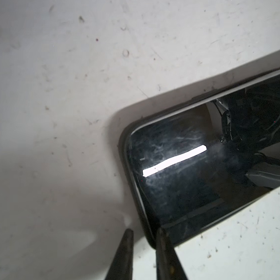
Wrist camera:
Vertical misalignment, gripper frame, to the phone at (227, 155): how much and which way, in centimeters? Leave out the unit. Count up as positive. 3.5
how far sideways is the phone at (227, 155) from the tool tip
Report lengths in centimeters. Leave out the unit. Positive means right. 5.2
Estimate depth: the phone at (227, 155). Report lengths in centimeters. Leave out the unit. 10.1
